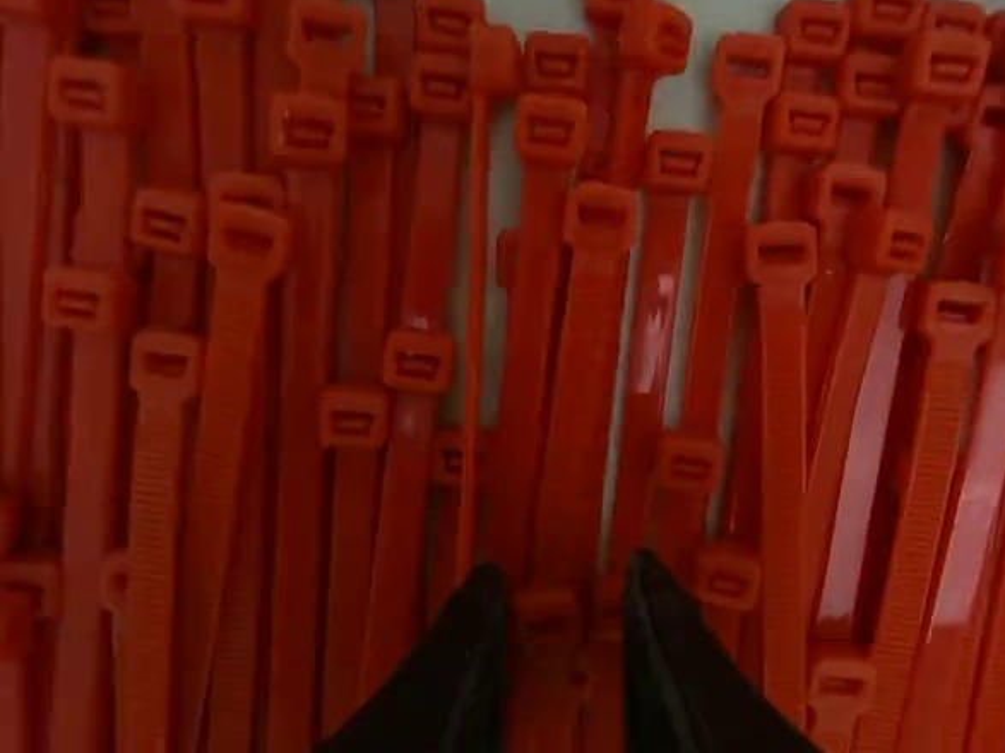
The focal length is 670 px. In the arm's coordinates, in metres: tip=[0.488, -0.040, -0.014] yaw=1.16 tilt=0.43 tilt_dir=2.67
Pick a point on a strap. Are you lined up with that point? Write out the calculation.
Strap: pixel (550, 132)
Spot straight below the gripper: (565, 589)
Error right in the image ≈ -0.002 m
Error up in the image ≈ 0.065 m
Image right, in the arm's axes = (cos(yaw), sin(yaw)) = (cos(1.16), sin(1.16)) = (0.399, 0.917)
Image up, in the arm's axes = (-sin(yaw), cos(yaw)) = (-0.917, 0.399)
Move = error right × image right + error up × image up = -0.002 × (0.399, 0.917) + 0.065 × (-0.917, 0.399) = (-0.060, 0.024) m
Goal = tip + move = (0.488, -0.040) + (-0.060, 0.024) = (0.428, -0.016) m
Length of the move = √((-0.060)² + 0.024²) = 0.065 m
Lined up (within 0.02 m)? 0.065 ≥ 0.02, so no
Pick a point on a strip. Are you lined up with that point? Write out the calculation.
Strip: pixel (93, 98)
Spot straight below the gripper: (565, 589)
Error right in the image ≈ -0.060 m
Error up in the image ≈ 0.068 m
Image right, in the arm's axes = (cos(yaw), sin(yaw)) = (cos(1.16), sin(1.16)) = (0.399, 0.917)
Image up, in the arm's axes = (-sin(yaw), cos(yaw)) = (-0.917, 0.399)
Move = error right × image right + error up × image up = -0.060 × (0.399, 0.917) + 0.068 × (-0.917, 0.399) = (-0.086, -0.028) m
Goal = tip + move = (0.488, -0.040) + (-0.086, -0.028) = (0.402, -0.068) m
Length of the move = √((-0.086)² + (-0.028)²) = 0.090 m
Lined up (within 0.02 m)? 0.090 ≥ 0.02, so no
